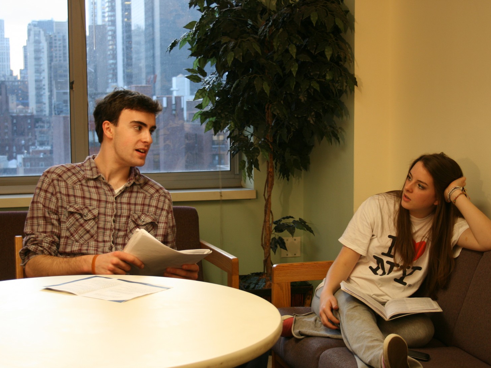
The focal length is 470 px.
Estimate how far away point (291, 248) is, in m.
3.295
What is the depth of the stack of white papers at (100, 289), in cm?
128.5
